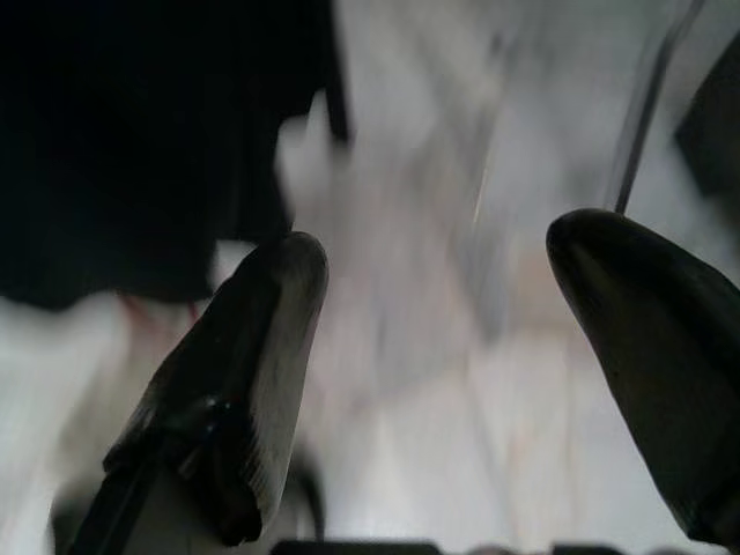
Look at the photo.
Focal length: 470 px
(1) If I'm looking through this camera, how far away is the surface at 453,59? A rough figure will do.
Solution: 80 cm
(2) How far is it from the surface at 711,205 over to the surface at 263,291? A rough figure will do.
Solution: 95 cm
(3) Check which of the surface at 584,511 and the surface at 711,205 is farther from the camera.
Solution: the surface at 711,205
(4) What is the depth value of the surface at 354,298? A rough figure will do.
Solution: 68 cm
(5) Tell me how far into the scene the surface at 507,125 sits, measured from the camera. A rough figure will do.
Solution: 78 cm
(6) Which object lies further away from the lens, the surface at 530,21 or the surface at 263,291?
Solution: the surface at 530,21
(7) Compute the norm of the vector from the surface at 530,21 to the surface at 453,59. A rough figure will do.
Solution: 16 cm
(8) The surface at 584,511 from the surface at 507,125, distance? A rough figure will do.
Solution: 59 cm
